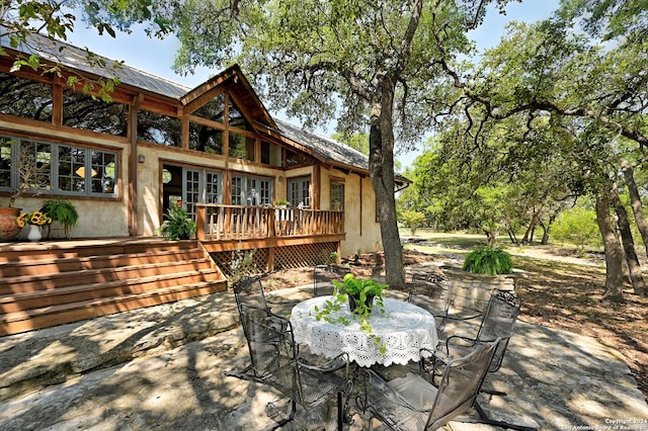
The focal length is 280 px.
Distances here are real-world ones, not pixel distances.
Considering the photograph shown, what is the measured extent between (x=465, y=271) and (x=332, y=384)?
502cm

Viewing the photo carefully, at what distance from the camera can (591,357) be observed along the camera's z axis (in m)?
3.66

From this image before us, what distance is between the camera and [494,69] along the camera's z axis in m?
9.21

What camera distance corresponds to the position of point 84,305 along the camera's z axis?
174 inches

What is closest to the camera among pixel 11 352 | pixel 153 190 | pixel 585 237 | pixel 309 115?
pixel 11 352

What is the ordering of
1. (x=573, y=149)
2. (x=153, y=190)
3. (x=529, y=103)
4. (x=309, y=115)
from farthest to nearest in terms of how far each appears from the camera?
(x=309, y=115) → (x=153, y=190) → (x=529, y=103) → (x=573, y=149)

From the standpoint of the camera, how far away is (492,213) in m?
15.3

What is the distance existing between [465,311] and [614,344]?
2071mm

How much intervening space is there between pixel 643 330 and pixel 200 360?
691cm

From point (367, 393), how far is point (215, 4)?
11.0 metres

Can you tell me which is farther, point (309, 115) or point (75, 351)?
point (309, 115)

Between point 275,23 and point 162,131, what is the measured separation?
15.6 ft

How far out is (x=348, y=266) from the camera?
9.72 m

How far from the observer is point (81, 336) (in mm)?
3760

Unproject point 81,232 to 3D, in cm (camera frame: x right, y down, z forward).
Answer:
(-589, 41, 684)

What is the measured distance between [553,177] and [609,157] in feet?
3.08

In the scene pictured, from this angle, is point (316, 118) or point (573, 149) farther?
point (316, 118)

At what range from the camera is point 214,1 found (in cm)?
874

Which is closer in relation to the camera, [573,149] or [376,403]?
[376,403]

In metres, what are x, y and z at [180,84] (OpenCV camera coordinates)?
(-5.47, -5.01, 10.76)

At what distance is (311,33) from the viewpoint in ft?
22.8

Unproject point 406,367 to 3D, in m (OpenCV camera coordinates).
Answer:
(0.98, 1.81, 3.34)

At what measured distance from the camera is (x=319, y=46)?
22.9 feet
